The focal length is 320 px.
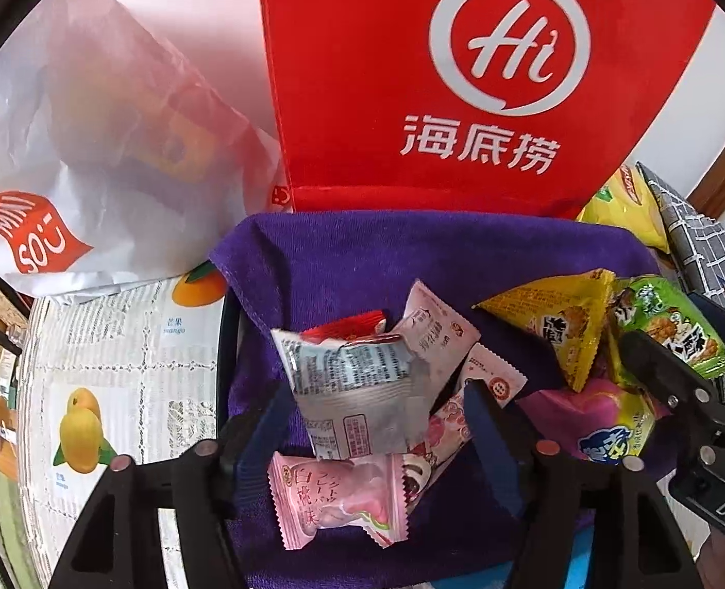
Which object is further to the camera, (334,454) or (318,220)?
(318,220)

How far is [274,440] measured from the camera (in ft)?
0.298

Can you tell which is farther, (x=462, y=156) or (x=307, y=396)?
(x=462, y=156)

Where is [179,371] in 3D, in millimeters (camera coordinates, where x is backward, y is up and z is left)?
(-176, -48, 119)

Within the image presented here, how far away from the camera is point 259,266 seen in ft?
0.603

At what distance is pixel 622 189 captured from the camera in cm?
23.0

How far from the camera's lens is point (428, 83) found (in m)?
0.125

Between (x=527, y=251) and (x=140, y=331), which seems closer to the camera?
(x=140, y=331)

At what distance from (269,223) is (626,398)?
0.755 feet

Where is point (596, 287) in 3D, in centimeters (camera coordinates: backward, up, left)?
(-13.6, 0.5, -12.5)

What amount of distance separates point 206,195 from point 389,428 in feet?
0.538

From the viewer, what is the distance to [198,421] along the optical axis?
16.3 centimetres

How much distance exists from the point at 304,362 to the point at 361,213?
104 millimetres

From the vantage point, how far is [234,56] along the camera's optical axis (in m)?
0.182

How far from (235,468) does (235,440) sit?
11 millimetres

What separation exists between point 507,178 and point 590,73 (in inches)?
3.54

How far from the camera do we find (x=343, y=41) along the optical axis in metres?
0.105

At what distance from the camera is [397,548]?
0.124 meters

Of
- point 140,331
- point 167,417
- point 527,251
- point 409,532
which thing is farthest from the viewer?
point 527,251

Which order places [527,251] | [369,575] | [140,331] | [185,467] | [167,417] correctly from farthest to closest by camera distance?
[527,251]
[140,331]
[167,417]
[369,575]
[185,467]

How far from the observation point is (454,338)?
0.177 meters

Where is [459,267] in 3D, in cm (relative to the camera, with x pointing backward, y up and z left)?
(-21.5, 1.9, -6.8)

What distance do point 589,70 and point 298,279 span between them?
0.218 m
